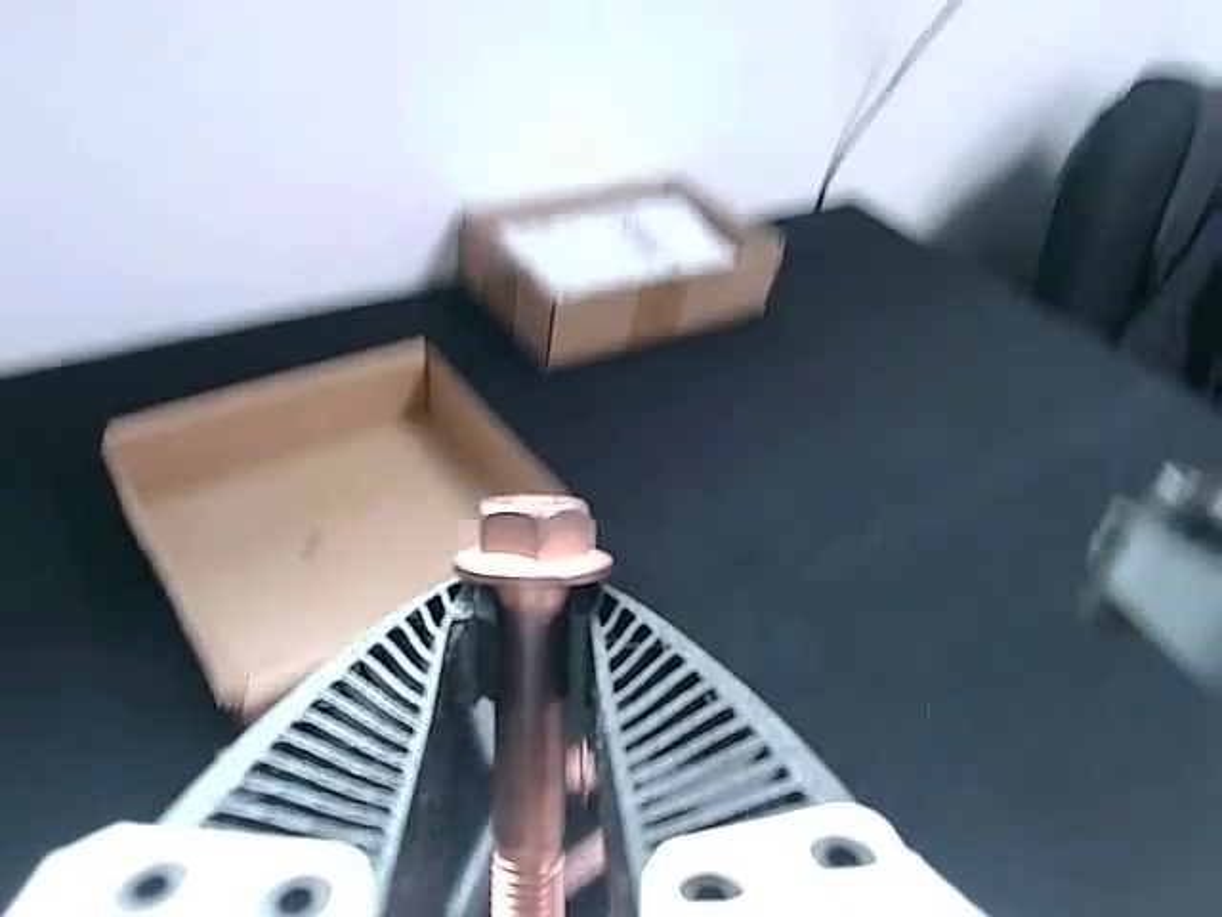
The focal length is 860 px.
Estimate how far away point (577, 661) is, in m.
0.122
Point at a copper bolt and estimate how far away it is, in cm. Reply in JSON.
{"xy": [529, 660], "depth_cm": 12.0}
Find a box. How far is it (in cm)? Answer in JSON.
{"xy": [289, 497], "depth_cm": 46.0}
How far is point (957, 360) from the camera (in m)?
0.758
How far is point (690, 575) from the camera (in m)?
0.463
